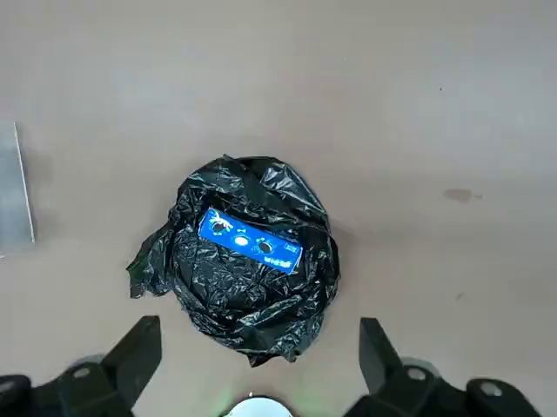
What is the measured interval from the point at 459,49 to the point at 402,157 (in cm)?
19.9

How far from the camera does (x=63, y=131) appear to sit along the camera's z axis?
1.972 ft

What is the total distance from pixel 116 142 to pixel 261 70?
0.290 m

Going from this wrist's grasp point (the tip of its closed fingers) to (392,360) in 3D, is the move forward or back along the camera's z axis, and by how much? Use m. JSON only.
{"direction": "back", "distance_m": 0.050}

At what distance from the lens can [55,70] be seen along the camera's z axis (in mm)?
578

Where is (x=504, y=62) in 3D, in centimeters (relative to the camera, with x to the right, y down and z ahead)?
(37.9, -25.5, 56.6)

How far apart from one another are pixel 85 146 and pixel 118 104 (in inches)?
3.91

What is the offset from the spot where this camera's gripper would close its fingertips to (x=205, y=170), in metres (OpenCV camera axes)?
(-0.107, -0.117, 0.368)

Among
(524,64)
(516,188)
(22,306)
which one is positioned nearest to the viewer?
(524,64)

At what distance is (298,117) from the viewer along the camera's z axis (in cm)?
59.0

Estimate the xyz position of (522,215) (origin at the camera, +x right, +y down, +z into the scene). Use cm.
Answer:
(45.4, 0.3, 62.7)

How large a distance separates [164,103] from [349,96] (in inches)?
12.64

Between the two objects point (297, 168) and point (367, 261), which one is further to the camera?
point (367, 261)

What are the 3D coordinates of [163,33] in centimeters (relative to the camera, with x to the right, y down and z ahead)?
(-19.6, -30.2, 56.2)

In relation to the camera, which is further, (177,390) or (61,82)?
(177,390)

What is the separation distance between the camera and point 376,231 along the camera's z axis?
638 millimetres

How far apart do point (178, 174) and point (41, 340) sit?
46.9 centimetres

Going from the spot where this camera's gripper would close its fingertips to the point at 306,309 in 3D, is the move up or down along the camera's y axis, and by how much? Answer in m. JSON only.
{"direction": "down", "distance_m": 0.128}

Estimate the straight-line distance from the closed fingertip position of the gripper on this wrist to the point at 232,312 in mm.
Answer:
537

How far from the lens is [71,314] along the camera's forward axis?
686 mm

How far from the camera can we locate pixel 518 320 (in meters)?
0.676

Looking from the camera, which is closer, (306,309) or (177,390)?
(306,309)

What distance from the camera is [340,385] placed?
0.716 meters

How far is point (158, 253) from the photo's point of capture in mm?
633

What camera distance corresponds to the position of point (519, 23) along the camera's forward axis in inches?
21.73

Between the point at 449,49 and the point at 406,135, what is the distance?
0.505 feet

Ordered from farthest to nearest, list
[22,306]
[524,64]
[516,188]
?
[22,306] > [516,188] > [524,64]
